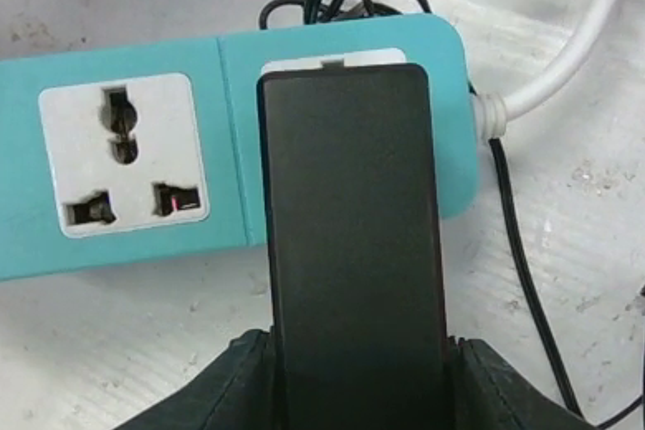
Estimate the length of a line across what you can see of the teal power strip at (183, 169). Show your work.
Real size ≈ 4.8 cm
Opposite edges: (169, 42), (193, 253)
Size in the image = √((193 − 169)² + (253 − 42)²) = 212 px
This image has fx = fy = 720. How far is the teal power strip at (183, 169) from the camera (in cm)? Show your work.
Depth = focal length × real size / size in the image = 720 × 4.8 / 212 = 16.3 cm
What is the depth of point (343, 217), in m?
0.134
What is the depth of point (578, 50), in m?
0.206
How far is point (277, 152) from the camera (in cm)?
13.4
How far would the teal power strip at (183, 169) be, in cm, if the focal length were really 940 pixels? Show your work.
Depth = focal length × real size / size in the image = 940 × 4.8 / 212 = 21.3 cm
